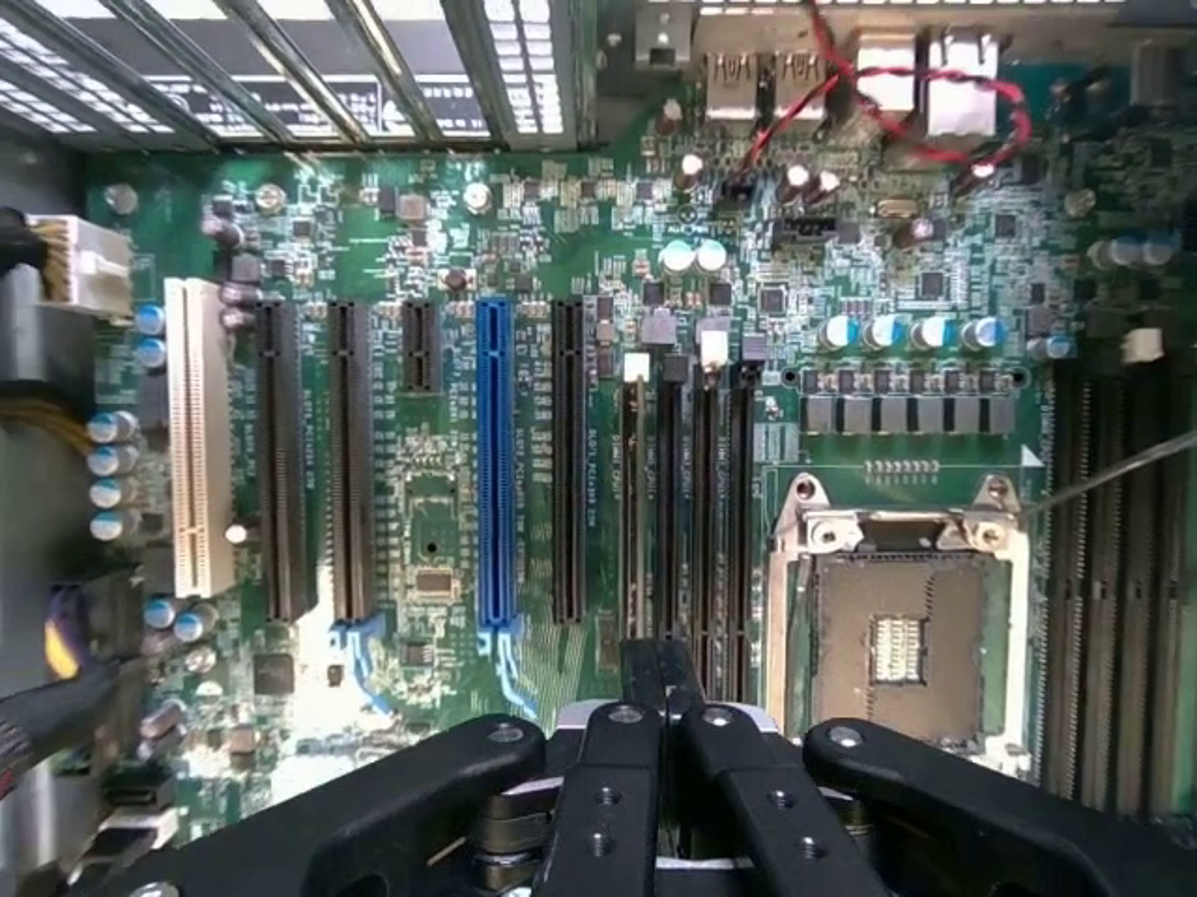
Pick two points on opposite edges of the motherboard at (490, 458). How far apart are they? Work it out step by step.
True size ≈ 27.4 cm
Opposite edges: (98, 486), (1057, 420)
Apparent size = √((1057 - 98)² + (486 - 420)²) = 961 px
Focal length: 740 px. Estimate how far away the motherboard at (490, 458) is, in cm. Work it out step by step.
Depth = focal length × true size / apparent size = 740 × 27.4 / 961 = 21.1 cm
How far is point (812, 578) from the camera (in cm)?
21.3
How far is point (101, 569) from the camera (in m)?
0.205
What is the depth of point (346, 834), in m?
0.080
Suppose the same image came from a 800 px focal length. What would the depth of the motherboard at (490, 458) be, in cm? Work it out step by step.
Depth = focal length × true size / apparent size = 800 × 27.4 / 961 = 22.8 cm
